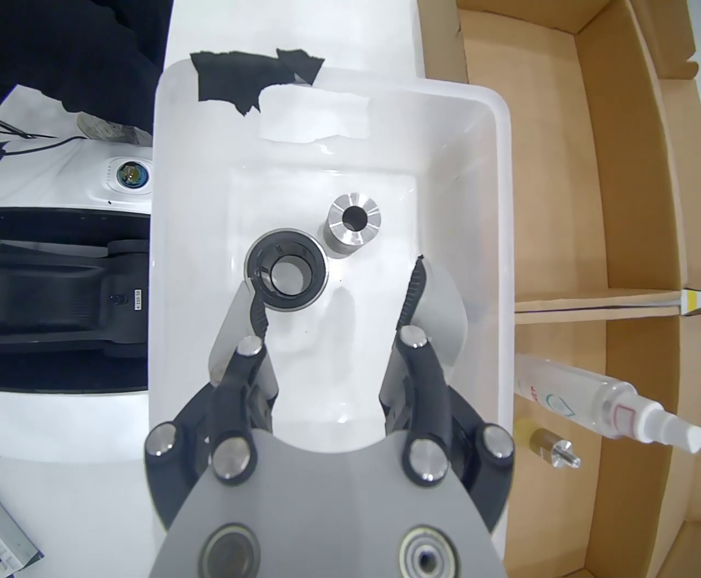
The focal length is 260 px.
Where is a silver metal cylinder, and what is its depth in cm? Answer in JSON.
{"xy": [354, 219], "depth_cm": 19.3}
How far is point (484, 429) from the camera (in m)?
0.07
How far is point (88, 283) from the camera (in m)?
0.46
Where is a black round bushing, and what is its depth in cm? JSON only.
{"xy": [291, 249], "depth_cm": 17.1}
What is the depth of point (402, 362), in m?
0.08
